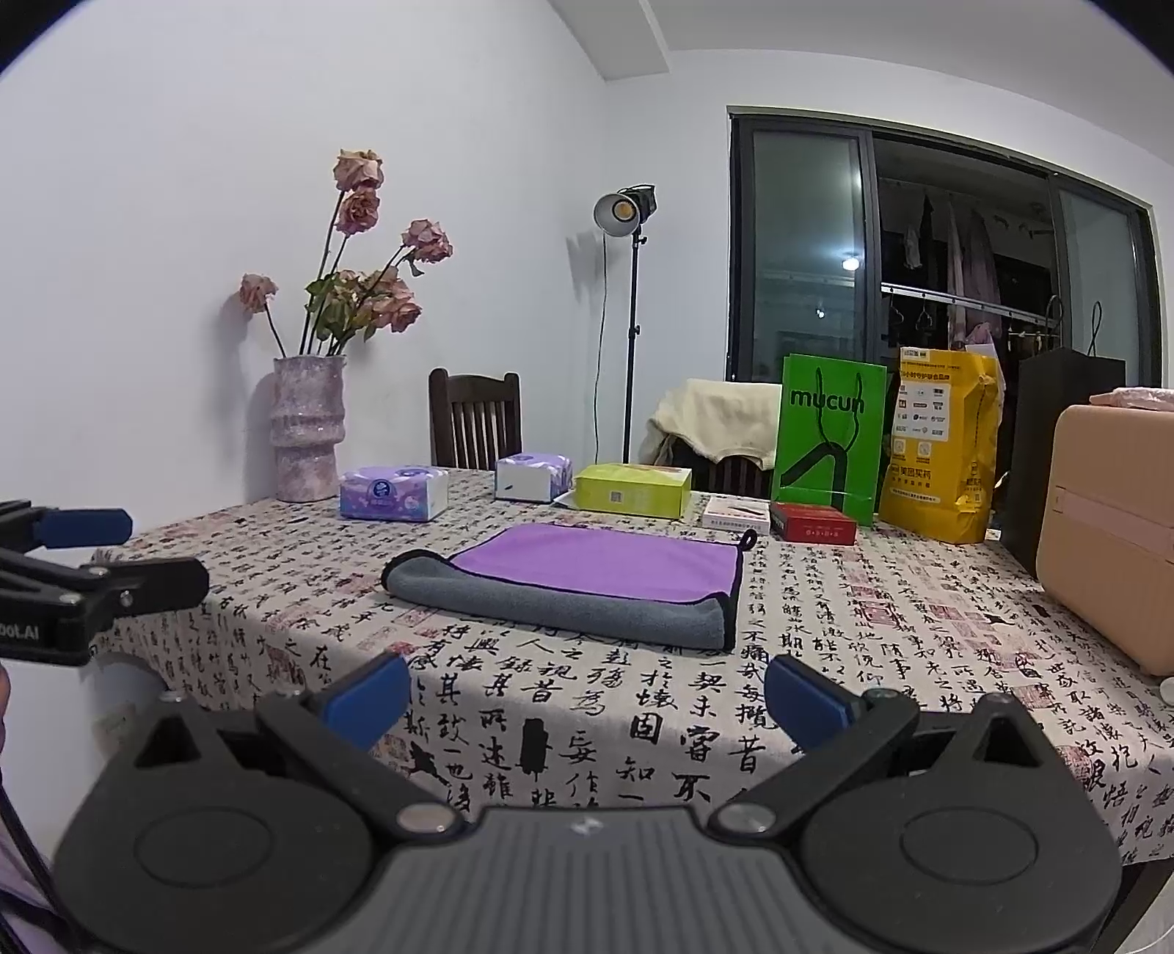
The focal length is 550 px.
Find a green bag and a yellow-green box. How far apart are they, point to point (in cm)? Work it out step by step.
Green bag: at (833, 402), depth ≈ 80.4 cm
Yellow-green box: at (613, 488), depth ≈ 82.1 cm
Offset in the image plane ≈ 38.7 cm
Depth offset = 82.1 − 80.4 = 1.7 cm
Straight-line distance = √(offset in the image plane² + depth offset²) = √(38.7² + 1.7²) = 38.7 cm
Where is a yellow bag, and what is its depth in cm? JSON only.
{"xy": [939, 478], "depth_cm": 74.5}
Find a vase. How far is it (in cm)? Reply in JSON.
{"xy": [307, 382], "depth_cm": 76.7}
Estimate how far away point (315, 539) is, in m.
0.62
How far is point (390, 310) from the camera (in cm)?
74.2
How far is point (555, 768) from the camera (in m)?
0.32
